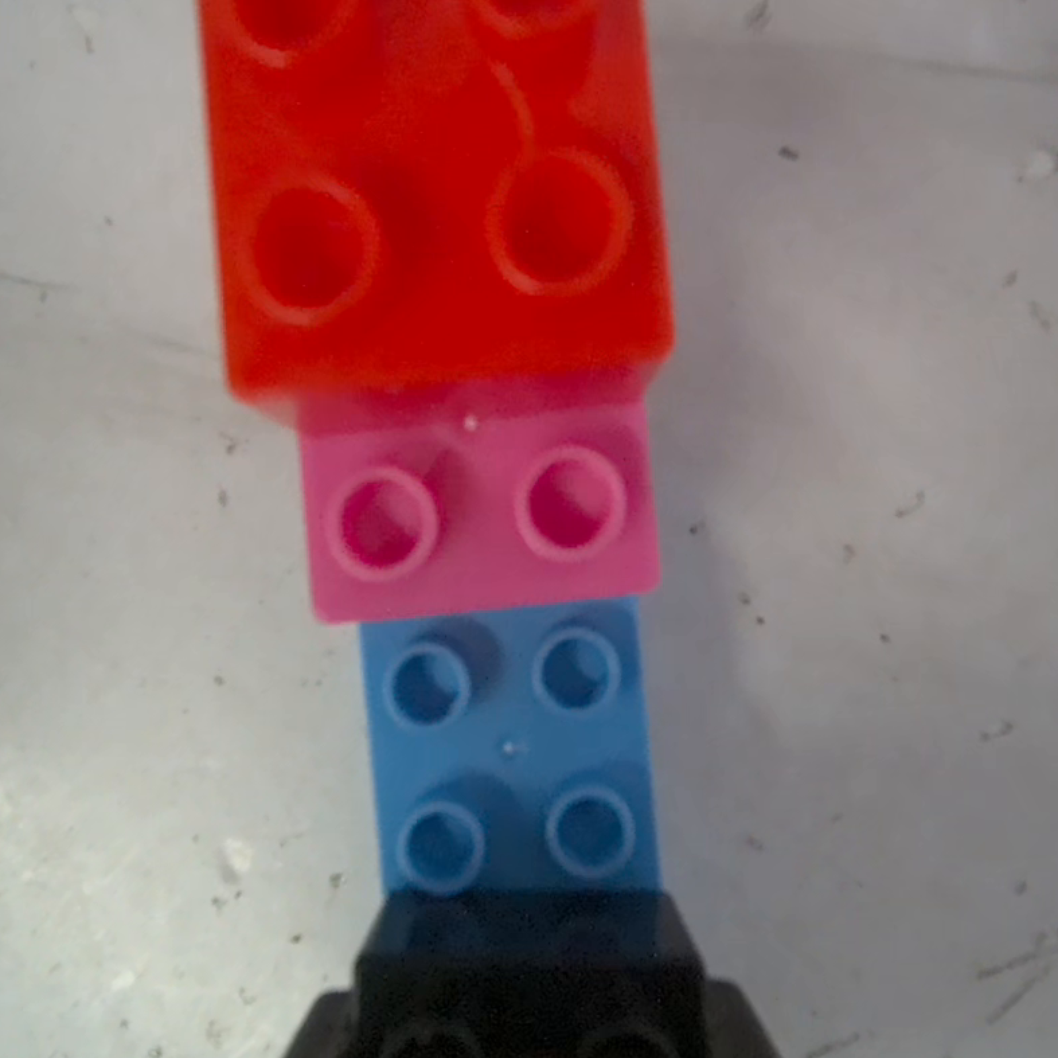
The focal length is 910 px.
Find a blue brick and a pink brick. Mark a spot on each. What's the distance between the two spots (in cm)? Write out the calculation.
Blue brick: at (502, 702), depth ≈ 10.0 cm
Pink brick: at (467, 512), depth ≈ 9.1 cm
Difference across the image ≈ 2.0 cm
Depth difference = 10.0 - 9.1 = 0.9 cm
Total distance = sqrt(difference across the image^2 + depth difference^2) = sqrt(2.0^2 + 0.9^2) = 2.2 cm
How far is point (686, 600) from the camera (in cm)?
12.3
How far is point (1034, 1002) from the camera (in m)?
0.123
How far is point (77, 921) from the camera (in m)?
0.123
